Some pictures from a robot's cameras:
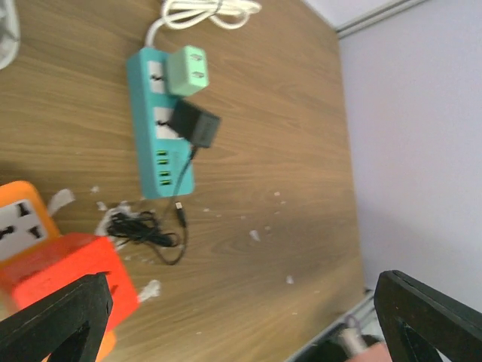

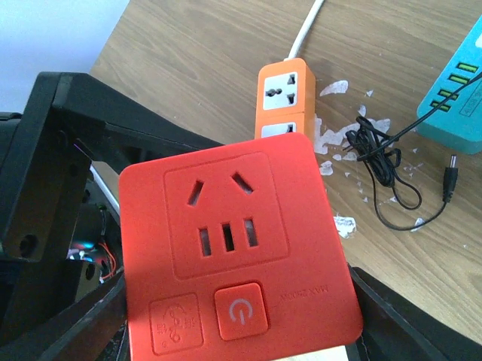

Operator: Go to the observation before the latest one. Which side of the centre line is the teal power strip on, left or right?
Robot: Left.
